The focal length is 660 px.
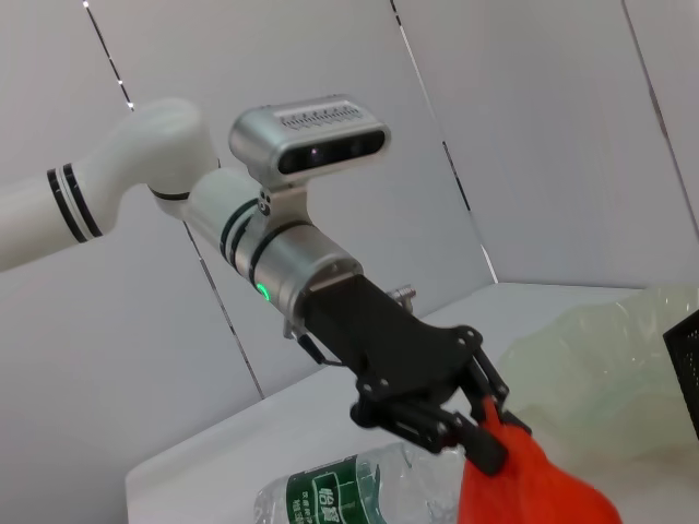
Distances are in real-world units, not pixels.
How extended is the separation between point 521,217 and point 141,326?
0.533 meters

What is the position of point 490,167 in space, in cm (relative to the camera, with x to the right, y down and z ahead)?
(18.8, -13.4, 92.7)

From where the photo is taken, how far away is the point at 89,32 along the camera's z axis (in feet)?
2.775

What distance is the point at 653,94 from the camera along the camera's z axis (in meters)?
0.634

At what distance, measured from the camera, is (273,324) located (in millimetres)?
938

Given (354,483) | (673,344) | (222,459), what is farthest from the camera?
(222,459)

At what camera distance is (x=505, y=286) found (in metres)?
0.998

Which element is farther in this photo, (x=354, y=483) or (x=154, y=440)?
(x=154, y=440)

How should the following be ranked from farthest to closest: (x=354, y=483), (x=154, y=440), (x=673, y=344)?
1. (x=154, y=440)
2. (x=354, y=483)
3. (x=673, y=344)

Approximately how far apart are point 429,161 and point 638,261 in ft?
1.189

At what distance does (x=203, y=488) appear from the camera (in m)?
0.694

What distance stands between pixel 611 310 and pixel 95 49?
69.0 cm

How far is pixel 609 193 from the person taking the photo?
74.2 centimetres

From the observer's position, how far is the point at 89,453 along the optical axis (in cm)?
85.7

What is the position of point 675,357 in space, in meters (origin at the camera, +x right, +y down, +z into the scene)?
(0.165, 0.049, 0.345)

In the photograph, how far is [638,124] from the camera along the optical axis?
2.187 ft

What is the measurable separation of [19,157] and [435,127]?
0.571 metres

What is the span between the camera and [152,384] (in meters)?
0.882

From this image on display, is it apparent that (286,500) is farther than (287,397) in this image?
No

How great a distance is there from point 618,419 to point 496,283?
60.3cm

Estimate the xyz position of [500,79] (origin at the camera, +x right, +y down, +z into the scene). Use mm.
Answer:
(180, -230, 830)

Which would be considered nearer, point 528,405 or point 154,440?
point 528,405

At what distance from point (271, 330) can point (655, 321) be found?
0.531 metres
